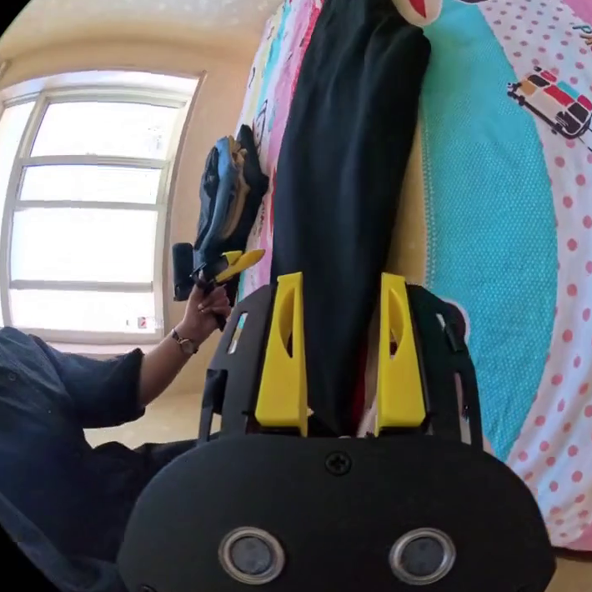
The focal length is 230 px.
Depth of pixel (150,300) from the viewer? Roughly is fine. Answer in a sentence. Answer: The camera is 150 centimeters from pixel (150,300).
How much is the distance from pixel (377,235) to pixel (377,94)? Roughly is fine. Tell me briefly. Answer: Straight line: 17 centimeters.
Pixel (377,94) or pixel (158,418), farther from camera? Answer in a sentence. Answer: Pixel (158,418) is the farther one.
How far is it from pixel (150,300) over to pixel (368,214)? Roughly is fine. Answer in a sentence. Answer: They're about 170 centimeters apart.
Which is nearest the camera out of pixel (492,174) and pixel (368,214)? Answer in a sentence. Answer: The closer one is pixel (492,174).
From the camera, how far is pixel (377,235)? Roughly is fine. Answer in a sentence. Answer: That's 22 centimeters.
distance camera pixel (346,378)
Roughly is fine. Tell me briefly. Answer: 25 centimeters from the camera.
